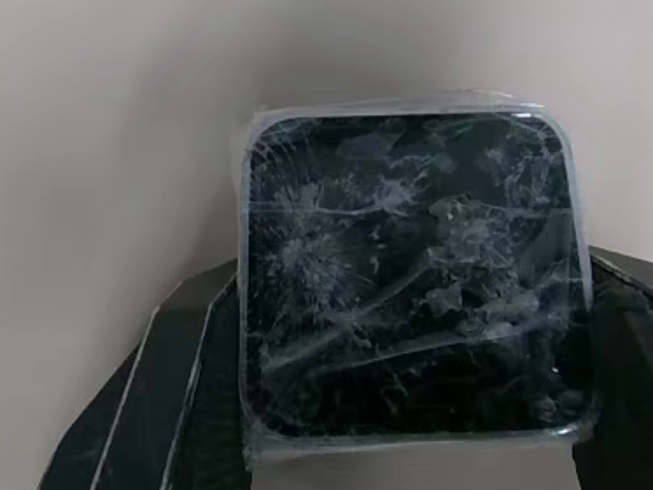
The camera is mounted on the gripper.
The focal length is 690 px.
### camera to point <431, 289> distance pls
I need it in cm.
The camera is 8.0 cm from point <431, 289>.

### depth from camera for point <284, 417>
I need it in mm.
Its depth is about 78 mm.

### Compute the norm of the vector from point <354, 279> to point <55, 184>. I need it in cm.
Estimated: 6.5 cm.

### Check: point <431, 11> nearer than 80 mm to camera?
Nope.

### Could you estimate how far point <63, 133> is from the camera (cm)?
12.4 cm or so.

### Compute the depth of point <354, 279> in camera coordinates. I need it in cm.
8.1 cm or so.

